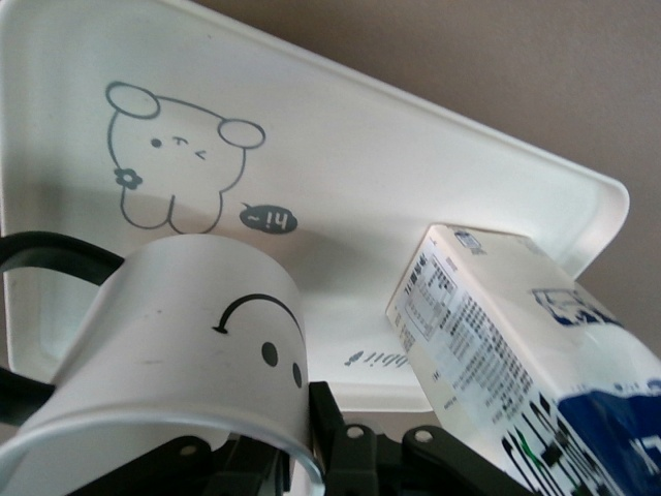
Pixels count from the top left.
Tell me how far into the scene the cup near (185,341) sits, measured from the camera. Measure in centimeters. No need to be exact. That's 12 cm.
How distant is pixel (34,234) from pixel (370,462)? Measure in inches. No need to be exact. About 5 in.
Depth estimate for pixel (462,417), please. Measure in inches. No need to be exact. That's 7 in.
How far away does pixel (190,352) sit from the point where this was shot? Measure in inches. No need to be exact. 5 in, roughly.
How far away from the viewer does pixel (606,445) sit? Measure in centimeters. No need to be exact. Close to 13 cm.
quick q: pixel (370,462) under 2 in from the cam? No
